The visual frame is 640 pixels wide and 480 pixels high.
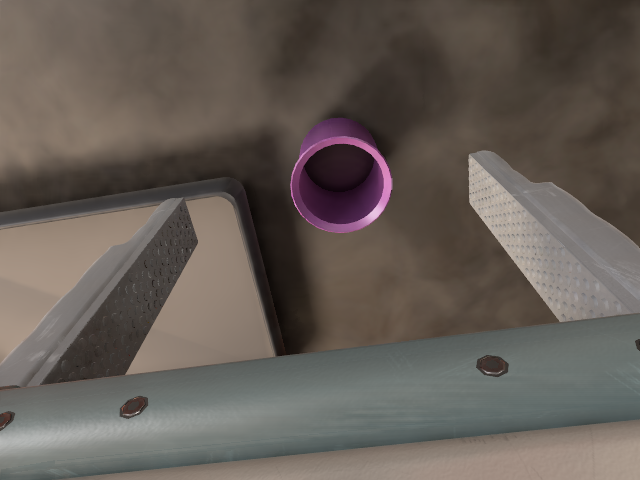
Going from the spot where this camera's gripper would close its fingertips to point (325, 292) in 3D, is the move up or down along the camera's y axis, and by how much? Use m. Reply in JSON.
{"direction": "down", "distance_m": 0.053}

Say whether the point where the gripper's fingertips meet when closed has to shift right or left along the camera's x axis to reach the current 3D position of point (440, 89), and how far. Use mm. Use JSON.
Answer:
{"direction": "right", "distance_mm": 61}

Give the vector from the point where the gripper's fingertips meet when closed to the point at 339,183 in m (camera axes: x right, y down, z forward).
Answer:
(0.008, -0.014, 0.053)

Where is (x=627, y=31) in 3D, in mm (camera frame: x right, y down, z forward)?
(155, -105, 226)

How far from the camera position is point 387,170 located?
0.21m

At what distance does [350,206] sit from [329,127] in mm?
43

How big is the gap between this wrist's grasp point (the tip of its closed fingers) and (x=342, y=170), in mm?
55

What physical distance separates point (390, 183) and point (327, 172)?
0.185 feet

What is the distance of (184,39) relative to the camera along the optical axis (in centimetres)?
23.0

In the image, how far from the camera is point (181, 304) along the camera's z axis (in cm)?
29.3

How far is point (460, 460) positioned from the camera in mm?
56

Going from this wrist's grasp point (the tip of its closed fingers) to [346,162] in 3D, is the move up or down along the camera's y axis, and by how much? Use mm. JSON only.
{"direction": "up", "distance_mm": 25}

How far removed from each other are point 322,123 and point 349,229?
63 mm

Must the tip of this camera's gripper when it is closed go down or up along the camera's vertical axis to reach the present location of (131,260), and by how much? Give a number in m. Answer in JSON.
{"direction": "down", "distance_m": 0.025}

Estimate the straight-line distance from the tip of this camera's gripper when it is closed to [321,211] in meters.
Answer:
0.02

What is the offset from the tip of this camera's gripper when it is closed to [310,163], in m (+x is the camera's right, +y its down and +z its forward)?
(-0.009, -0.025, 0.048)

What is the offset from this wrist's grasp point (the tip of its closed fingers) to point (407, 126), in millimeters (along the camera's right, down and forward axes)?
(45, -44, 41)

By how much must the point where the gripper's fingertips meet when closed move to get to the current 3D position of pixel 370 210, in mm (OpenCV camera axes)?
(22, 4, 14)

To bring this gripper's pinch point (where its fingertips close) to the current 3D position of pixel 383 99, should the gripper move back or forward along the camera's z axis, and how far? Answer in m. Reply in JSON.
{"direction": "forward", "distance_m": 0.035}

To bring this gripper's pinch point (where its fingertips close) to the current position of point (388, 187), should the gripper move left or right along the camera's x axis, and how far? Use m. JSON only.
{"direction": "right", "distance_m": 0.029}
